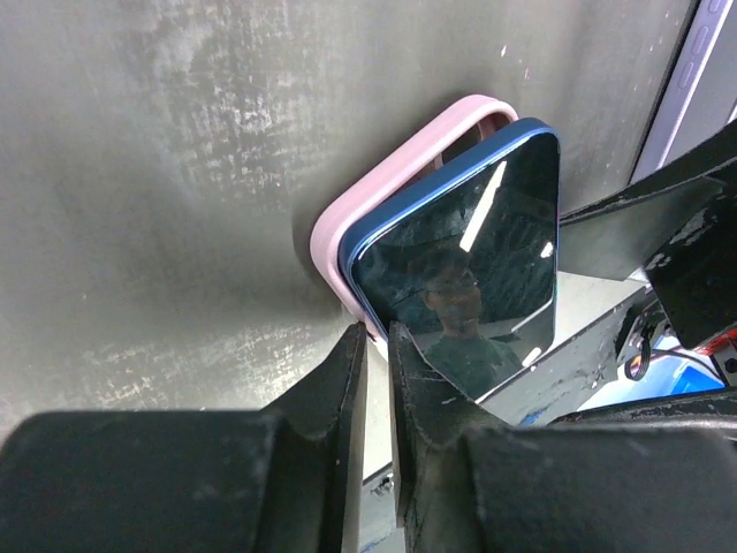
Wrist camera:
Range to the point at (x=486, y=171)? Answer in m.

0.121

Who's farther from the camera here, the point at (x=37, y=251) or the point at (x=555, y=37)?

point at (x=555, y=37)

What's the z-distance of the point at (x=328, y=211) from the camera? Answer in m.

0.123

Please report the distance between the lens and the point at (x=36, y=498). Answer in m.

0.031

